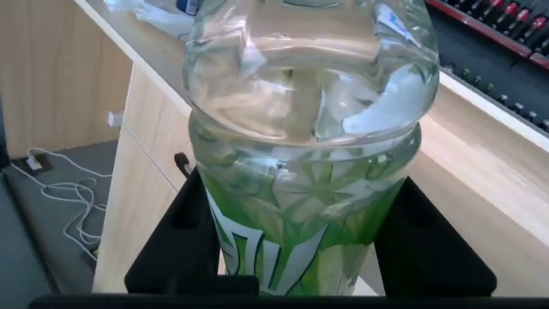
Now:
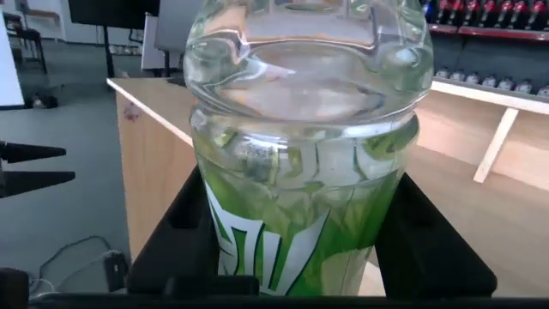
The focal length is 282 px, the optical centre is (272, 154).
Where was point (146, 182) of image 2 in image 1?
[26, 55]
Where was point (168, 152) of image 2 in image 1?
[60, 25]
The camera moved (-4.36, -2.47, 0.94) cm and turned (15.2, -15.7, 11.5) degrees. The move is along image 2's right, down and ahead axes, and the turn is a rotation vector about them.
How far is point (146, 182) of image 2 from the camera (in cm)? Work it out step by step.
Same point in image 1: (26, 55)
Lens distortion: small
Without the rotation = (26, 55) rotated by (-15.2, 15.7, -11.5) degrees = (138, 177)
Shift in x = 138 - 146 = -8 px, too small to triangulate
Depth: about 123.5 cm
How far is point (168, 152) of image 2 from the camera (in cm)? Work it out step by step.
Same point in image 1: (60, 25)
Lens distortion: small
Without the rotation = (60, 25) rotated by (-15.2, 15.7, -11.5) degrees = (160, 147)
Shift in x = 160 - 168 = -8 px, too small to triangulate
Depth: about 124.7 cm
